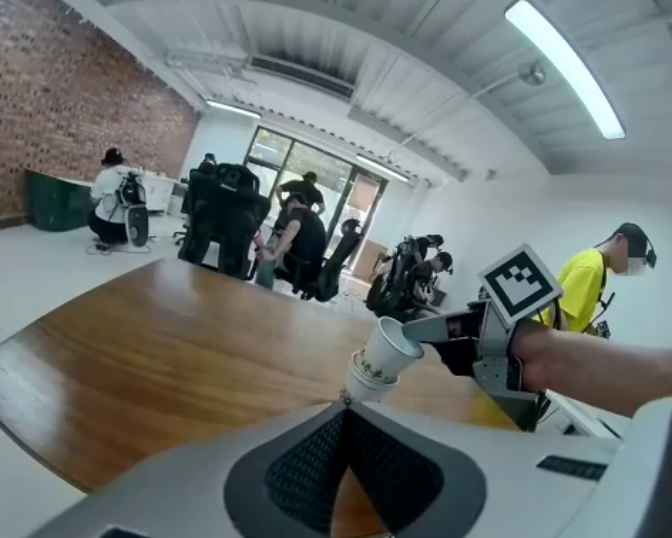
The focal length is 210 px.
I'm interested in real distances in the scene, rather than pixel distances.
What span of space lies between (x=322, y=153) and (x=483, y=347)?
5.813 meters

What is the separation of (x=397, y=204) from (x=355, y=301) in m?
3.183

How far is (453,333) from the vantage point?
0.216 meters

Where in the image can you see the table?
[110, 359]

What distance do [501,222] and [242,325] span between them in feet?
11.391

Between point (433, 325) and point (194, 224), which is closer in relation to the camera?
point (433, 325)

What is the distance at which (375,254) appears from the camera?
5496 millimetres

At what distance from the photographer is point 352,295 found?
3.725m

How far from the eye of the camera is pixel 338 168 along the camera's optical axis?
5274 millimetres

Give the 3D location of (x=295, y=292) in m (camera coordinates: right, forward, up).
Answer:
(-0.407, 2.119, -0.232)

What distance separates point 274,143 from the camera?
15.992 ft

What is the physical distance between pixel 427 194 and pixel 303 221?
4.237m

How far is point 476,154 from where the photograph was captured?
114.68 inches

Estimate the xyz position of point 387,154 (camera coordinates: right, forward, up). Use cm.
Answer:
(117.6, 464.2, 268.3)

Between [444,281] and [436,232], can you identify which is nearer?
[444,281]

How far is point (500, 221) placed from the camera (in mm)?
2636

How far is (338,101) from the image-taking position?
2.596 m
